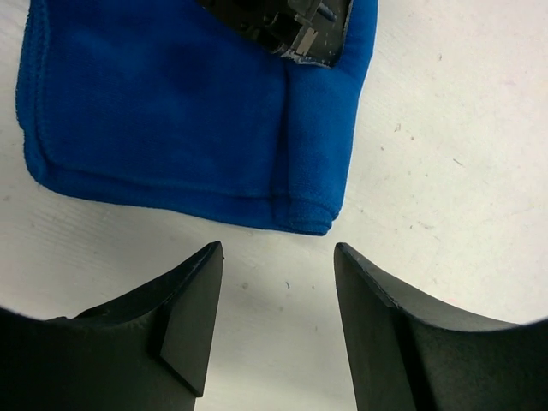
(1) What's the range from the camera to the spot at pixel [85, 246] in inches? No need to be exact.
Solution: 8 inches.
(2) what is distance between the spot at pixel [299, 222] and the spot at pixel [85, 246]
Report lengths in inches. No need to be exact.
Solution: 5 inches.
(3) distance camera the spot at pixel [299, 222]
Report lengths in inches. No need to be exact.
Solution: 7 inches.
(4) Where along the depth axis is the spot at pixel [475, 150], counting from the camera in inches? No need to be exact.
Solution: 11 inches.
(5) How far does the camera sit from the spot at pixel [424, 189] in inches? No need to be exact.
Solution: 10 inches.
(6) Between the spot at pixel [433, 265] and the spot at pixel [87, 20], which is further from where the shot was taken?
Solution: The spot at pixel [433, 265].
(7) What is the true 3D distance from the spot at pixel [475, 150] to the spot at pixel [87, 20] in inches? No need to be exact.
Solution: 11 inches.
